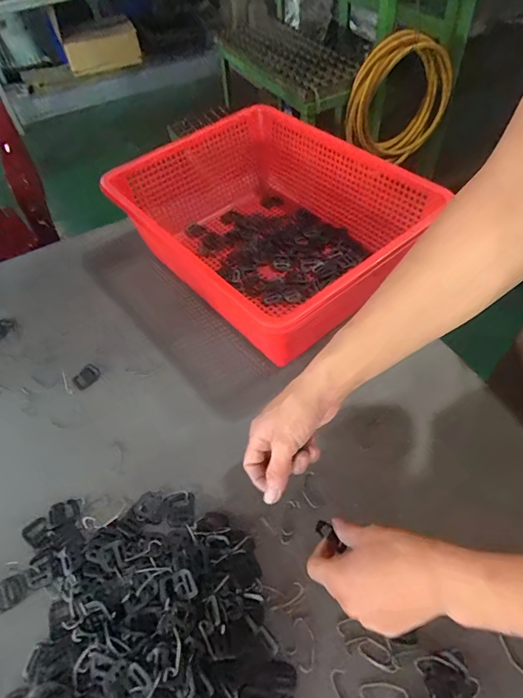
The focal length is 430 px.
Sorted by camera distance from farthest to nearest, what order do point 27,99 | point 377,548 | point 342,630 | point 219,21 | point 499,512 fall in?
point 27,99 → point 219,21 → point 499,512 → point 342,630 → point 377,548

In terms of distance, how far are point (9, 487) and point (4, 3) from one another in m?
2.431

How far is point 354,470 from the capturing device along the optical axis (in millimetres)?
455

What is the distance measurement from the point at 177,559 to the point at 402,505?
0.748ft

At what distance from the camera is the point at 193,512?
436 millimetres

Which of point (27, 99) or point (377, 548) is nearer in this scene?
point (377, 548)

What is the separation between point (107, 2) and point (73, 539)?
2.460 m

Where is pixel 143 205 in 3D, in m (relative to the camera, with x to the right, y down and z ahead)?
(-0.177, -0.216, 0.642)

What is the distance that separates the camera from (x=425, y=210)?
0.548 metres

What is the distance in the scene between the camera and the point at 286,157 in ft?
2.304

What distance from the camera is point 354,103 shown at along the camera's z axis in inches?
48.74

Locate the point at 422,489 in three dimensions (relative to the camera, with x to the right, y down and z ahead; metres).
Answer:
(0.167, 0.146, 0.444)

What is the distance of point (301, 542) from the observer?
0.413 m

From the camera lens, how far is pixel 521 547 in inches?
15.23

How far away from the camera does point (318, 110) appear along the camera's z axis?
4.070ft

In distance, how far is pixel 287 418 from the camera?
36.6 cm

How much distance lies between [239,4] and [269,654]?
234.0 cm

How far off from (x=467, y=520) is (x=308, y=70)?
1.323m

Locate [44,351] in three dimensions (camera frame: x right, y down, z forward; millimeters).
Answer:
(-285, 3, 561)

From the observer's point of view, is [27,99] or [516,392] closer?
[516,392]

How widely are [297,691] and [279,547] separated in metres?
0.109

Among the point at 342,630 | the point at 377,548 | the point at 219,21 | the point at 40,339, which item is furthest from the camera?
the point at 219,21
